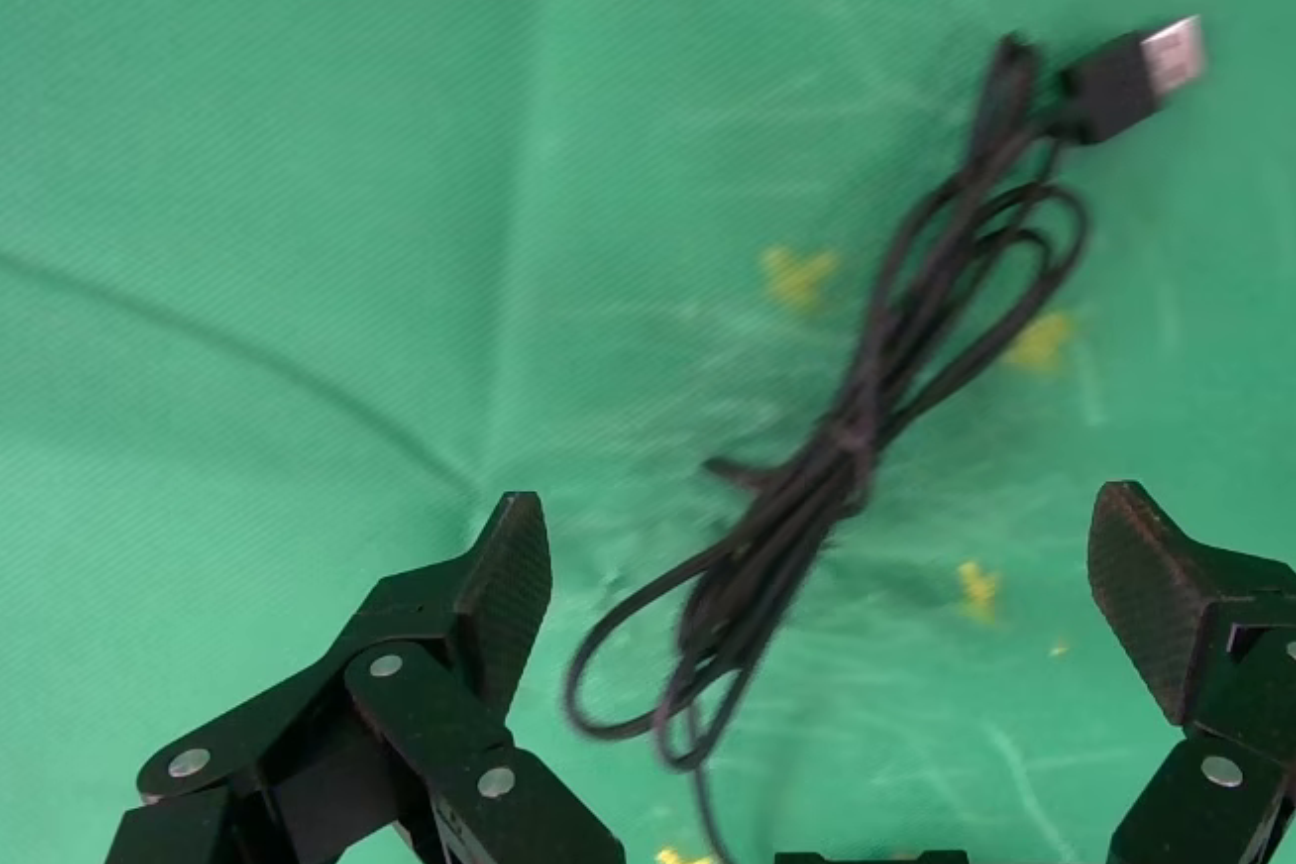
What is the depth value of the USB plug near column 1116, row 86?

17.6 centimeters

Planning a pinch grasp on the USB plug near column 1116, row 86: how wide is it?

1.7 centimeters

